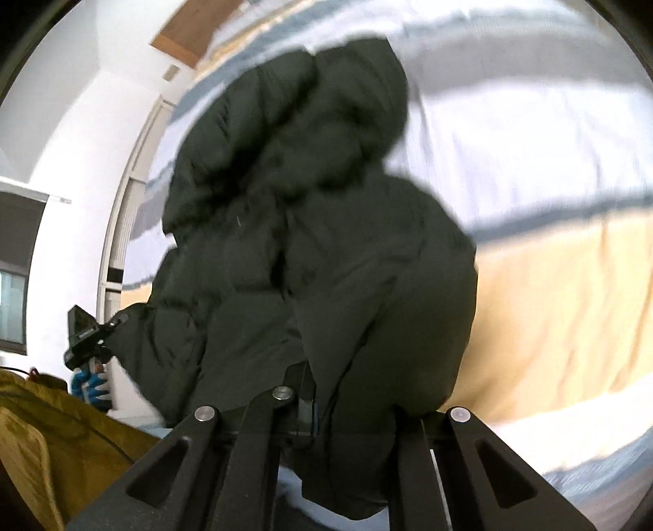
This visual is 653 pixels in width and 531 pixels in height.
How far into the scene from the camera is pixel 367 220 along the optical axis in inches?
8.45

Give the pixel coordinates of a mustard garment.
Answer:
(49,440)

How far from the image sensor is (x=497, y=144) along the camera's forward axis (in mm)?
185

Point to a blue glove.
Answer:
(89, 384)

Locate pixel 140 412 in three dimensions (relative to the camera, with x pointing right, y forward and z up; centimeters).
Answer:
(-112.5, 100.2, -79.4)

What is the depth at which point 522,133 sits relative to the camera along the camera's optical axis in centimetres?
16.9

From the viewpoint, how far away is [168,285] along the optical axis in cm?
35.2

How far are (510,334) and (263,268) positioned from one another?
24.2cm

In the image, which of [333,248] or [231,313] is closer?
[333,248]

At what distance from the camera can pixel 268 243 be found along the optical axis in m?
0.254

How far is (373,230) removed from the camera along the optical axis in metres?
0.209

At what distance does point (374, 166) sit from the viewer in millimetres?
240

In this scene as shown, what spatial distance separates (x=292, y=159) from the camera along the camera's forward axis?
239mm

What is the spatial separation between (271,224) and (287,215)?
0.80 inches

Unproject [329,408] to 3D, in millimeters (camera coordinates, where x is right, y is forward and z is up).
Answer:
(0, 81, -46)

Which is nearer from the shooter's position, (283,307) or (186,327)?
(283,307)

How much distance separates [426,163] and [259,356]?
0.874 ft

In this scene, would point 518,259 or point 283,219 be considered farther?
point 283,219

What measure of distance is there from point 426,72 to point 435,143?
0.137 metres
